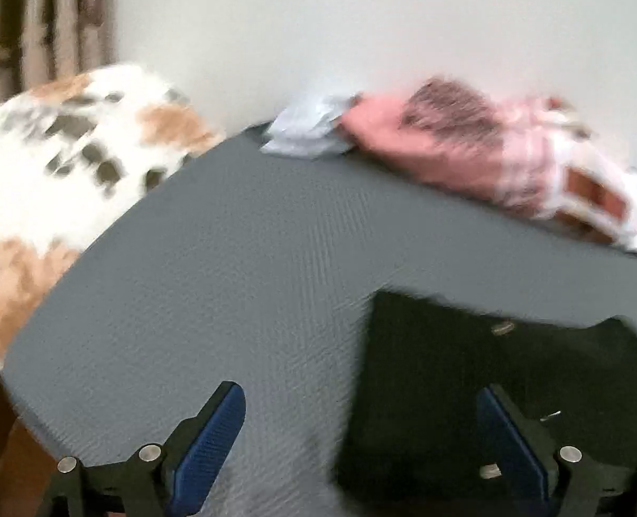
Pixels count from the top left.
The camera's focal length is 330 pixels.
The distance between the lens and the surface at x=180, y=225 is 0.384 m.
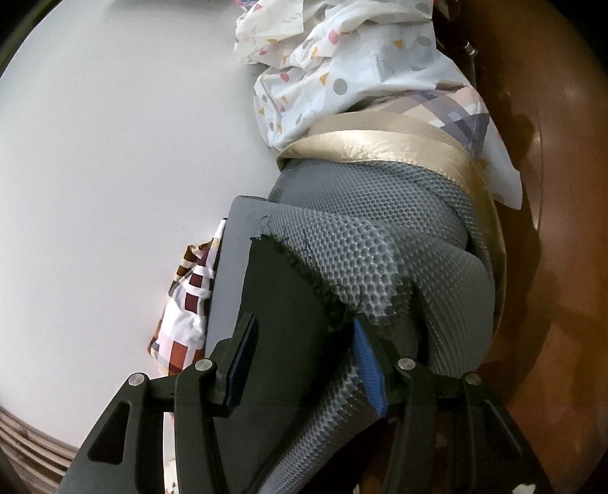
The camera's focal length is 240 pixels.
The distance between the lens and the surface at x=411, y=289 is 0.110 m.
